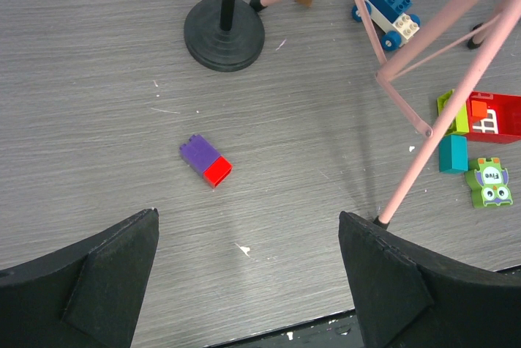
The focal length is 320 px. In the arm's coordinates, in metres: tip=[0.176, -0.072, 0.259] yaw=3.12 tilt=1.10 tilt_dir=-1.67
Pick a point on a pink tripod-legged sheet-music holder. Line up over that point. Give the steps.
Pink tripod-legged sheet-music holder: pixel (493, 40)
Where the gripper would land: (220, 236)
Gap right in the picture ≈ 0.210 m
Gap up in the picture ≈ 0.153 m
Picture right, in the arm's axes = (cos(yaw), sin(yaw)) = (cos(3.12), sin(3.12)) = (-1.000, 0.022)
Picture up, in the arm's axes = (-sin(yaw), cos(yaw)) = (-0.022, -1.000)
Move = gap right × picture right + gap up × picture up = 0.210 × (-1.000, 0.022) + 0.153 × (-0.022, -1.000) = (-0.213, -0.148) m
Target = tip + move = (0.176, -0.072) + (-0.213, -0.148) = (-0.037, -0.220) m
Distance to move = √((-0.213)² + (-0.148)²) = 0.259 m
Lined up to begin with (within 0.02 m)? 0.259 ≥ 0.02, so no
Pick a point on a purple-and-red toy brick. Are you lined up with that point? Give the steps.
Purple-and-red toy brick: pixel (200, 154)
Where the gripper would land: (220, 236)
Gap right in the picture ≈ -0.029 m
Gap up in the picture ≈ 0.095 m
Picture right, in the arm's axes = (cos(yaw), sin(yaw)) = (cos(3.12), sin(3.12)) = (-1.000, 0.022)
Picture up, in the arm's axes = (-sin(yaw), cos(yaw)) = (-0.022, -1.000)
Move = gap right × picture right + gap up × picture up = -0.029 × (-1.000, 0.022) + 0.095 × (-0.022, -1.000) = (0.027, -0.096) m
Target = tip + move = (0.176, -0.072) + (0.027, -0.096) = (0.203, -0.168) m
Distance to move = √(0.027² + (-0.096)²) = 0.100 m
Lined up (within 0.02 m)? 0.100 ≥ 0.02, so no
